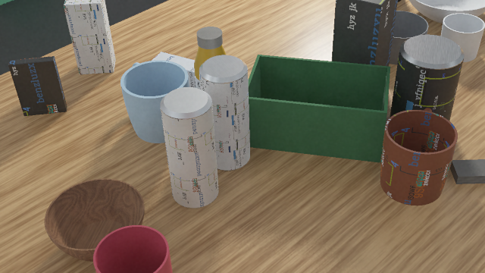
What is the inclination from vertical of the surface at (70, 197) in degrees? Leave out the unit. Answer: 16
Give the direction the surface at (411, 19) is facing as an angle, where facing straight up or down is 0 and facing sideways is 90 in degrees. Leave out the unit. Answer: 89
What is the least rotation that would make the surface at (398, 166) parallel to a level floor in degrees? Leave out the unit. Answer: 89
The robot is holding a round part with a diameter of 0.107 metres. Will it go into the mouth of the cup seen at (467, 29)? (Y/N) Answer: N.
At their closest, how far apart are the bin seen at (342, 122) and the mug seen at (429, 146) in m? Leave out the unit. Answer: 0.010
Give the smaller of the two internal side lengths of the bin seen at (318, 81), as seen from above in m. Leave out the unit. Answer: 0.090
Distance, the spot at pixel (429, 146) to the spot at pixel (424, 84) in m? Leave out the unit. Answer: 0.073
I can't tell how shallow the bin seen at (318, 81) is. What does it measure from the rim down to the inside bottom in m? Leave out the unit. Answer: 0.071
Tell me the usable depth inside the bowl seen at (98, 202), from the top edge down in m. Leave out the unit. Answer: 0.042
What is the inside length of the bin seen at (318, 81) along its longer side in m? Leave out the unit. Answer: 0.161
